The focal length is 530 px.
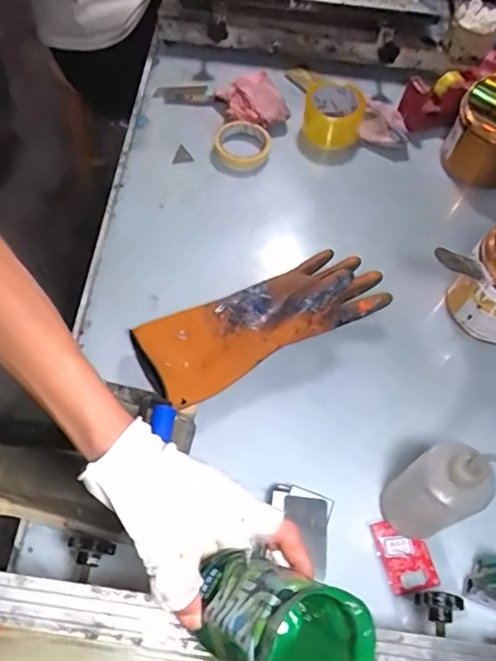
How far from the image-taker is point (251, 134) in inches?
37.24

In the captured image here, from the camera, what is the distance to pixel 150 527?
0.331 meters

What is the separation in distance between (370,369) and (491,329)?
0.585 ft

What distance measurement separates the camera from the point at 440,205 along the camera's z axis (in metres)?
0.941

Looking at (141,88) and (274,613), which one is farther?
(141,88)

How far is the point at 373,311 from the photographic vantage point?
76.8 cm

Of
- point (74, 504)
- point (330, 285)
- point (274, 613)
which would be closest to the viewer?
point (274, 613)

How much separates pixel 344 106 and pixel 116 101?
25.35 inches

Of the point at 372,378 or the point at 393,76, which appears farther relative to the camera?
the point at 393,76

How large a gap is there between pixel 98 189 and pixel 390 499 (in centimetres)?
150.6

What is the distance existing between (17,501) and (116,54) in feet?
3.539

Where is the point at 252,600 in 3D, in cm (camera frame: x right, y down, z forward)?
(0.2, 15.9, 30.6)

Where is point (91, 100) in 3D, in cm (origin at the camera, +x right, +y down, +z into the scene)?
(-40.8, -59.5, 140.8)

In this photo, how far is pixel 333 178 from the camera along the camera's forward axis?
953 mm

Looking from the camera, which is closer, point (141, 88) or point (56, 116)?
point (141, 88)

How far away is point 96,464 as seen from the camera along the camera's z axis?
346 mm

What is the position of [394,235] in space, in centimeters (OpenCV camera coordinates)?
(26.7, -17.3, 99.4)

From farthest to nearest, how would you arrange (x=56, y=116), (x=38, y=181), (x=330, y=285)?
(x=38, y=181)
(x=56, y=116)
(x=330, y=285)

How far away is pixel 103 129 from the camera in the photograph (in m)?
1.483

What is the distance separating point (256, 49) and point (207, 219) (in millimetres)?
455

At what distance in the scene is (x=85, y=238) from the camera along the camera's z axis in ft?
6.458

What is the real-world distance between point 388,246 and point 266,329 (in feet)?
1.349

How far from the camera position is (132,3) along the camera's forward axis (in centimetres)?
113.4
